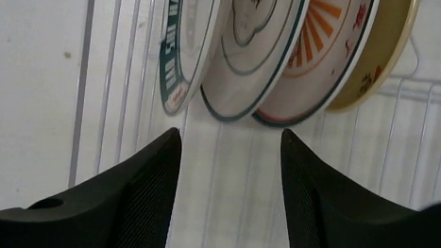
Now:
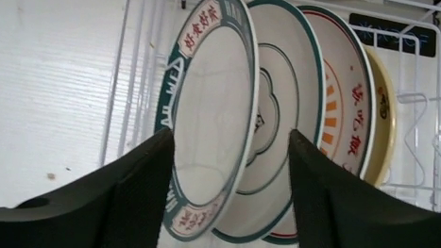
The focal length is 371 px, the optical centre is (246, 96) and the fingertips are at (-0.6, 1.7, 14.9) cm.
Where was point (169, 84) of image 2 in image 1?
out of view
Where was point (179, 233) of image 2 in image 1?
[170, 109]
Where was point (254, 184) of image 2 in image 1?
[248, 64]
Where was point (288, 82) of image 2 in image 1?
out of view
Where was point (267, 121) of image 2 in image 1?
out of view
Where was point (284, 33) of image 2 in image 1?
out of view
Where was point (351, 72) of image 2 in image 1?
out of view
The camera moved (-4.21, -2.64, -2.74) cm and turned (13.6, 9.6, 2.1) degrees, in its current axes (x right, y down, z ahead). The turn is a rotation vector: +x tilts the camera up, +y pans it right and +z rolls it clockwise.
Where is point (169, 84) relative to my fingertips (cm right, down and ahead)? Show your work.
Match in image 1: out of view, so can't triangulate
Estimated depth ≈ 34.3 cm
Right of the camera = (x − centre x) × depth / focal length = (169 − 246) × 34.3 / 371 = -7.1 cm
Down from the camera = (y − centre y) × depth / focal length = (84 − 96) × 34.3 / 371 = -1.1 cm
Offset = (right, down, depth) − fingertips = (-7.1, -1.1, 34.3) − (-0.6, 1.7, 14.9) = (-6.5, -2.8, 19.4) cm
Between the fingers? no
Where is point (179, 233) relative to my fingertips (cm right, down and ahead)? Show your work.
Match in image 1: (170, 109)
Lens distortion: small
Without the rotation = (170, 109) rotated by (-13.6, -9.6, -2.1) degrees = (100, 207)
Shift in x = 100 − 179 = -79 px
Pixels from centre = 100 − 246 = -146 px
Depth = (focal length × move right − pixels from centre × move ahead) / shift = (371 × (-4.21) − (-146) × (-2.74)) / (-79) = (-1561.91 − 400.04) / (-79) = -1961.95 / (-79) = 24.8 cm
Right of the camera = (x − centre x) × depth / focal length = (179 − 246) × 24.8 / 371 = -4.5 cm
Down from the camera = (y − centre y) × depth / focal length = (233 − 96) × 24.8 / 371 = 9.2 cm
Offset = (right, down, depth) − fingertips = (-4.5, 9.2, 24.8) − (-0.6, 1.7, 14.9) = (-3.9, 7.5, 9.9) cm
Between the fingers? no
